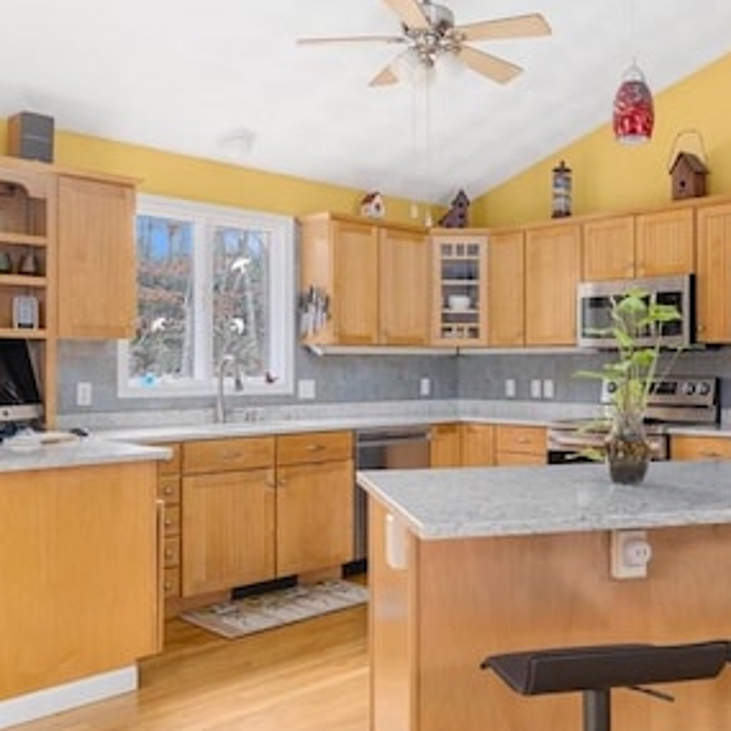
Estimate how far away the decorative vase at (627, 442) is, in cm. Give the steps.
Edge pixels: (627, 410), (627, 485)
Real size ≈ 21.4 cm
Size in pixels = 485 - 410 = 75 px
Focal length ≈ 880 px
Distance from the camera = focal length * real size / size in pixels = 880 * 21.4 / 75 = 251.1 cm
